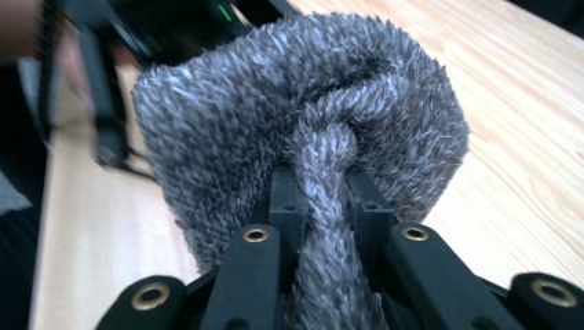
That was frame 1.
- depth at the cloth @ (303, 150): 87mm.
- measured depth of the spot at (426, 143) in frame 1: 96mm.
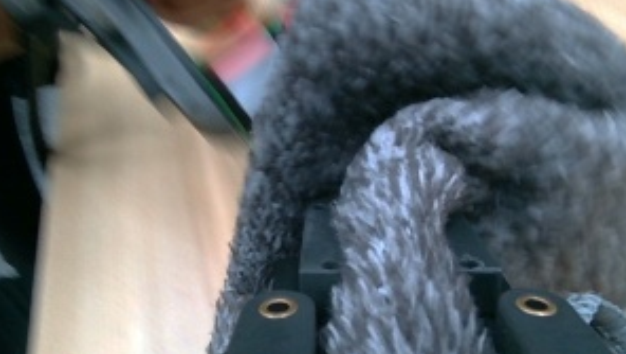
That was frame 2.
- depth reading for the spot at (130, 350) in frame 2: 212mm.
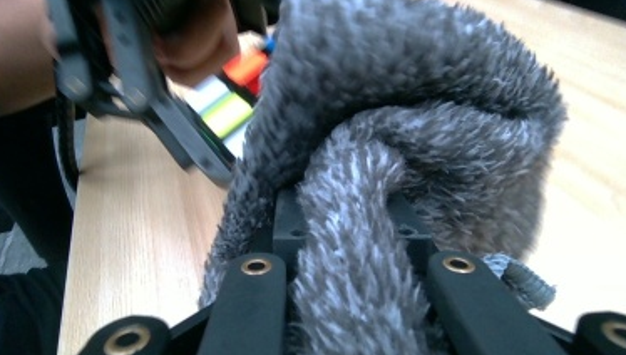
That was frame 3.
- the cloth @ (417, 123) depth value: 89mm.
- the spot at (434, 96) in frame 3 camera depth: 92mm.
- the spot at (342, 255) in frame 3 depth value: 69mm.
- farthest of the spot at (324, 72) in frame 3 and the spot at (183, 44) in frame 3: The spot at (183, 44) in frame 3.
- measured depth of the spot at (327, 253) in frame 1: 72mm.
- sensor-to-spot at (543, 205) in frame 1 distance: 225mm.
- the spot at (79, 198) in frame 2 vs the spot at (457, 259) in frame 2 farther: The spot at (79, 198) in frame 2.
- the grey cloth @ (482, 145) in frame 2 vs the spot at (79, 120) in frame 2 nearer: The grey cloth @ (482, 145) in frame 2.
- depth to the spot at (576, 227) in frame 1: 214mm.
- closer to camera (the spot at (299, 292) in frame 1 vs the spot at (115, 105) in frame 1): The spot at (299, 292) in frame 1.
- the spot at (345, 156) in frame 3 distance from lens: 85mm.
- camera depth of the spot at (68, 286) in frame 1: 185mm.
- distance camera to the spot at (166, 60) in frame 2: 120mm.
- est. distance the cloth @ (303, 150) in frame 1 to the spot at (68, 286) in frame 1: 191mm.
